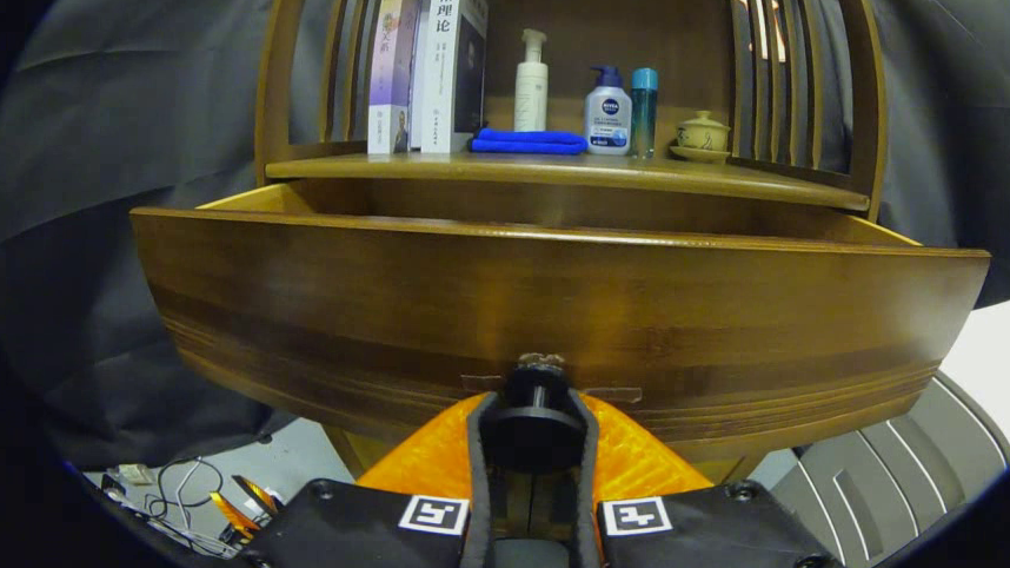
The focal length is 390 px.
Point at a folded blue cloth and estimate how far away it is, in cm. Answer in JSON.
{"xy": [525, 145], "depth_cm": 43.7}
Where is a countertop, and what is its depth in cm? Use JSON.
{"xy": [721, 177], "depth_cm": 27.2}
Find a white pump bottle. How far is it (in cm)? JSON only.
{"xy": [531, 81], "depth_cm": 47.1}
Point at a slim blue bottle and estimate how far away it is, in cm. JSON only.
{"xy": [643, 112], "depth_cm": 47.9}
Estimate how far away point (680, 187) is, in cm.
25.6
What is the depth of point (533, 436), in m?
0.11
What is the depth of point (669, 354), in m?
0.14
